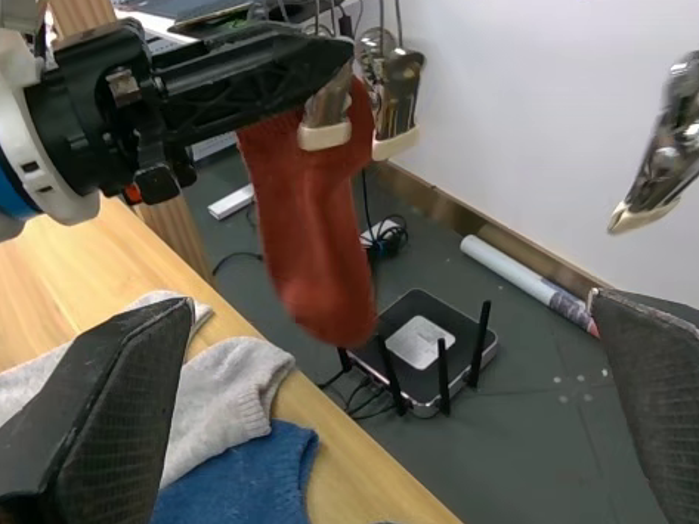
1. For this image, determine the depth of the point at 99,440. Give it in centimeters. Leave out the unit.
6.7
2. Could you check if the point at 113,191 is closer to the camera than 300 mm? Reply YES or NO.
YES
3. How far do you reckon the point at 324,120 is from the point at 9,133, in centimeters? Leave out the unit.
11.0
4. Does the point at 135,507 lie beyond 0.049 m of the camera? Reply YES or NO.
YES
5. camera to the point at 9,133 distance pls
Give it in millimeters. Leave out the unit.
179
